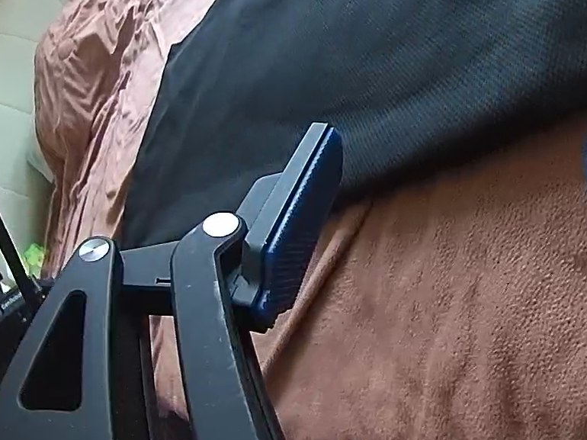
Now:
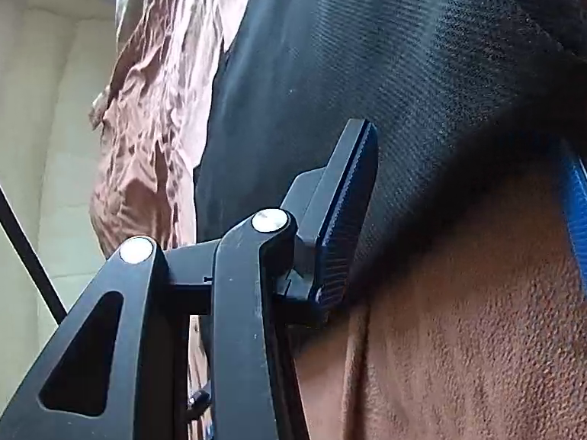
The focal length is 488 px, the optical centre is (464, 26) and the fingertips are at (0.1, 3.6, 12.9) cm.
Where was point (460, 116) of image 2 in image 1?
[555, 61]
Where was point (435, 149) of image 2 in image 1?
[520, 81]
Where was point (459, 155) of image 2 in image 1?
[544, 89]
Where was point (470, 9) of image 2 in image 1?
out of view
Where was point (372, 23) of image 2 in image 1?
out of view
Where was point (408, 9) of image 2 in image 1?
out of view
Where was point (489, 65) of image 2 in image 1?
out of view
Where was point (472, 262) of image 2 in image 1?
[506, 179]
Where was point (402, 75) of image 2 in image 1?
[492, 23]
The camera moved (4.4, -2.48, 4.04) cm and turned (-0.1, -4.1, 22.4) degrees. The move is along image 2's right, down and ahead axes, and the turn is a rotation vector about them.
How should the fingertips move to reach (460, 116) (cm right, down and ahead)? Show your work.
In image 1: (555, 61)
Lens distortion: small
With the camera's turn undone = (555, 61) rotated by (0.1, 4.1, -22.4) degrees = (597, 16)
Parallax in x = 597 - 460 = 137 px
Pixels from centre = 597 - 464 = 133 px
Depth = (focal length * move right - pixels from centre * move ahead) / parallax = (488 * 4.4 - 133 * 4.04) / 137 = (2147.2 - 537.32) / 137 = 1609.88 / 137 = 11.8 cm
Right of the camera = (x - centre x) * depth / focal length = (460 - 464) * 11.8 / 488 = -0.1 cm
Down from the camera = (y - centre y) * depth / focal length = (116 - 26) * 11.8 / 488 = 2.2 cm
Offset = (right, down, depth) - fingertips = (-0.1, 2.2, 11.8) - (0.1, 3.6, 12.9) = (-0.2, -1.4, -1.1) cm
Would the fingertips close on that exact spot? maybe
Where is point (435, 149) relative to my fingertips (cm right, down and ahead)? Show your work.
In image 1: (520, 81)
Lens distortion: small
With the camera's turn undone = (520, 81) rotated by (0.1, 4.1, -22.4) degrees = (572, 48)
Parallax in x = 572 - 435 = 137 px
Pixels from centre = 572 - 464 = 108 px
Depth = (focal length * move right - pixels from centre * move ahead) / parallax = (488 * 4.4 - 108 * 4.04) / 137 = (2147.2 - 436.32) / 137 = 1710.88 / 137 = 12.5 cm
Right of the camera = (x - centre x) * depth / focal length = (435 - 464) * 12.5 / 488 = -0.7 cm
Down from the camera = (y - centre y) * depth / focal length = (149 - 26) * 12.5 / 488 = 3.2 cm
Offset = (right, down, depth) - fingertips = (-0.7, 3.2, 12.5) - (0.1, 3.6, 12.9) = (-0.8, -0.4, -0.4) cm
Would the fingertips close on that exact spot? yes
